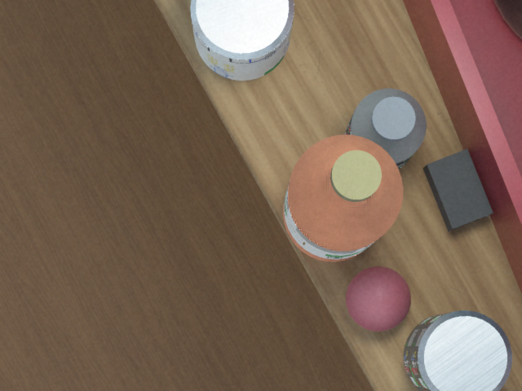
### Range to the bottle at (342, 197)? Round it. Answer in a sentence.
It's 1.1 m away.

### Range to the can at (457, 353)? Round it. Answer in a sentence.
It's 1.3 m away.

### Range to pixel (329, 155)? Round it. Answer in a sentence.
It's 1.2 m away.

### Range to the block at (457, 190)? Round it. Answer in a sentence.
It's 1.4 m away.

